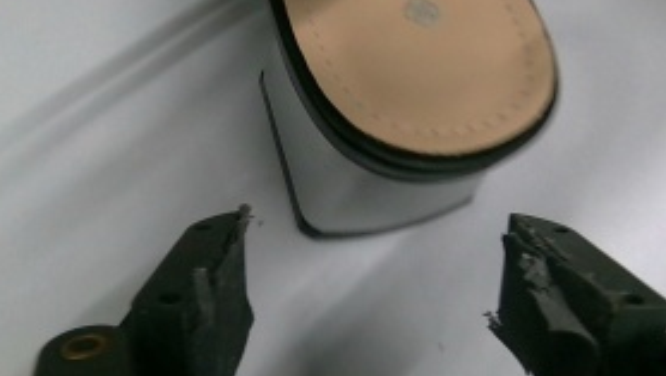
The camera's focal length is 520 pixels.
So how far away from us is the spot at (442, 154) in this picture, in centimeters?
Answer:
Approx. 9.6 centimeters.
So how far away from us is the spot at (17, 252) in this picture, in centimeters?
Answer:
Approx. 13.1 centimeters.
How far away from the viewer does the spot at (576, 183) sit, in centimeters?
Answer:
Approx. 15.5 centimeters.
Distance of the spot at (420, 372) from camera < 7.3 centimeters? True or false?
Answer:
False.
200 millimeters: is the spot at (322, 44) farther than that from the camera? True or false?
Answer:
False.
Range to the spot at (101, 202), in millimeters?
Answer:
Approx. 138 millimeters.
